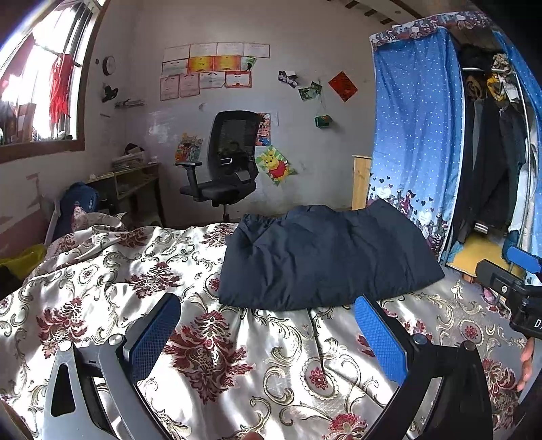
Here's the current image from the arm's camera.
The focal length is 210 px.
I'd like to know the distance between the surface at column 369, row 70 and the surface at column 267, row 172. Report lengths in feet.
7.0 feet
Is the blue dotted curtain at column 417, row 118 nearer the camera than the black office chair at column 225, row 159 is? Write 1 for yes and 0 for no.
1
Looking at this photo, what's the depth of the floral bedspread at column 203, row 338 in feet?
1.1 feet
